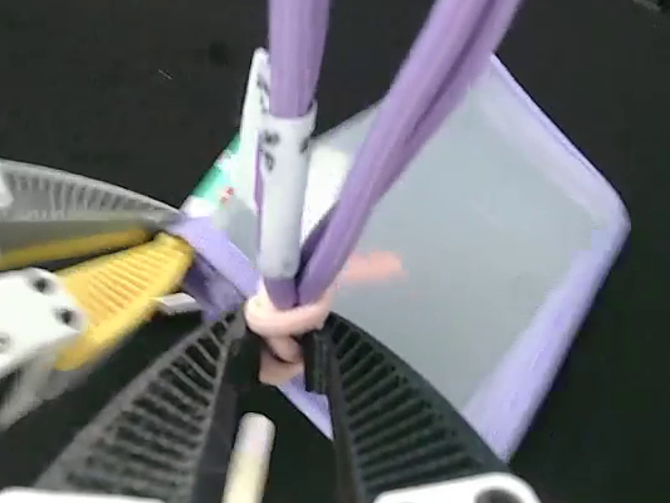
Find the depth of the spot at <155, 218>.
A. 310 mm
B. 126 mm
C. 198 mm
C. 198 mm
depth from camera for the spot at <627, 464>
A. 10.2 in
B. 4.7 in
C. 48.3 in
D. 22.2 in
A. 10.2 in
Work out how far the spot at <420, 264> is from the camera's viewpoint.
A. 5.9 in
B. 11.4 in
B. 11.4 in
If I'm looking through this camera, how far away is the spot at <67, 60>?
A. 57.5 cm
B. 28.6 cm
B. 28.6 cm
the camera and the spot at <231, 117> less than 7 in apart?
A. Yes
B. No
B. No
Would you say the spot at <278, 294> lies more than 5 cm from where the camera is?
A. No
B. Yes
B. Yes
